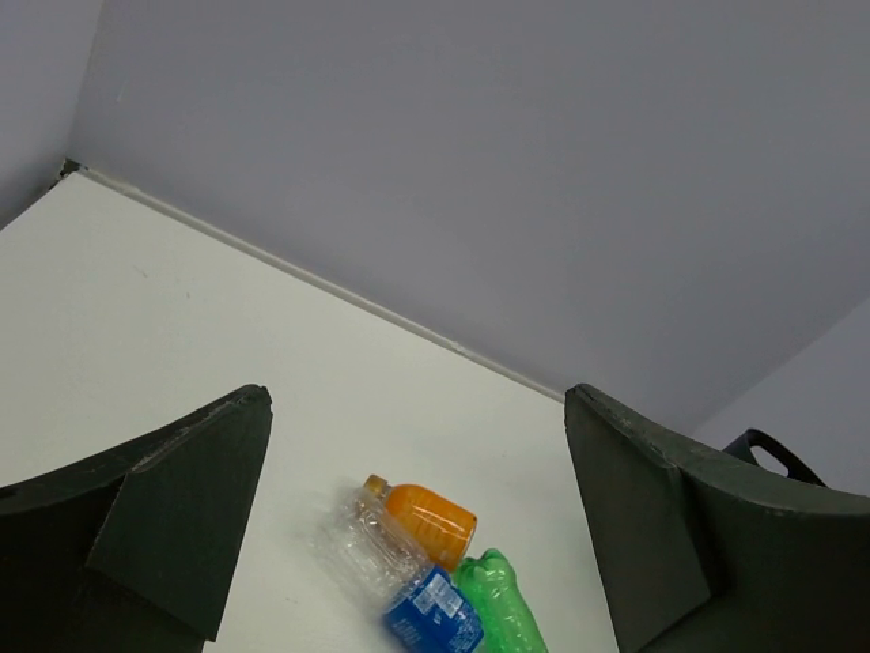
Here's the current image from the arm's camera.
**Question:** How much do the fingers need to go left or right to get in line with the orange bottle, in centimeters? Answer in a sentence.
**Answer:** In the left-right direction, the orange bottle is displaced from the claw by 0.7 centimetres right.

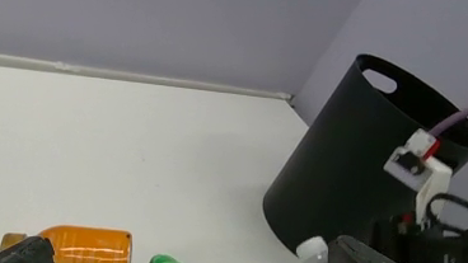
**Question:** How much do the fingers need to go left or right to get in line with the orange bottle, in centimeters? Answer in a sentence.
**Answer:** In the left-right direction, the orange bottle is displaced from the claw by 10.0 centimetres left.

